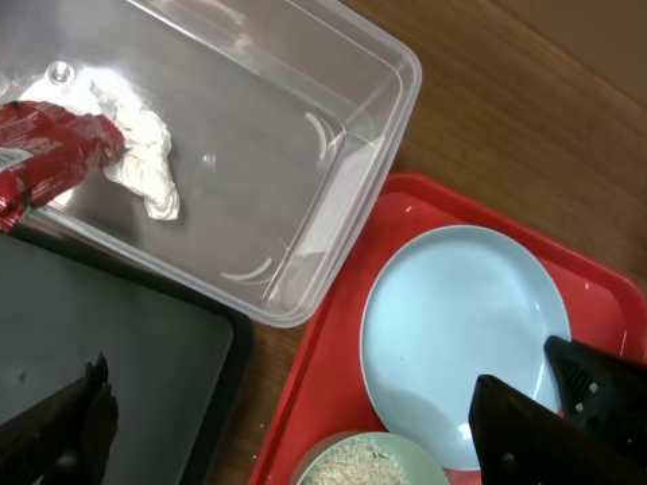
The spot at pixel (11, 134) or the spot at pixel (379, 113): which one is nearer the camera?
The spot at pixel (11, 134)

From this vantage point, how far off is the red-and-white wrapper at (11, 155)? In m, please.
About 0.195 m

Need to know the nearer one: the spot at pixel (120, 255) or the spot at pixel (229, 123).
The spot at pixel (120, 255)

